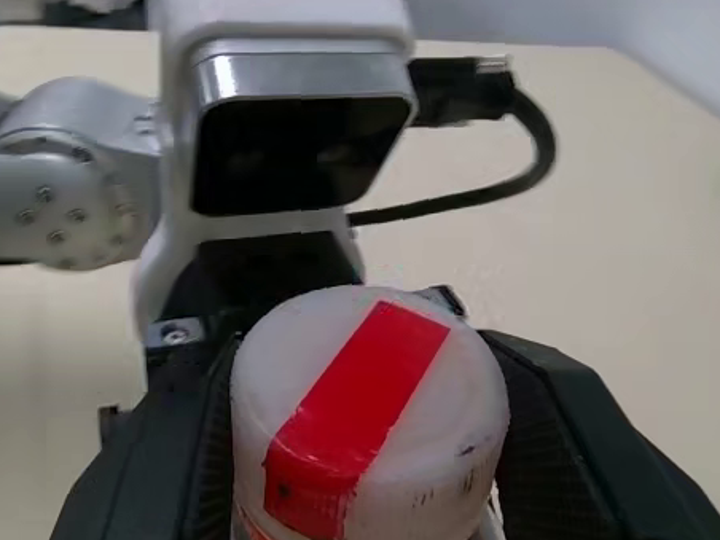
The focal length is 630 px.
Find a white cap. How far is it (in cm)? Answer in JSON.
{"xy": [370, 397], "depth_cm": 8.0}
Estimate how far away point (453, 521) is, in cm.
7.8
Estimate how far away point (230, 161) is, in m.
0.125
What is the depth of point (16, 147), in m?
0.202
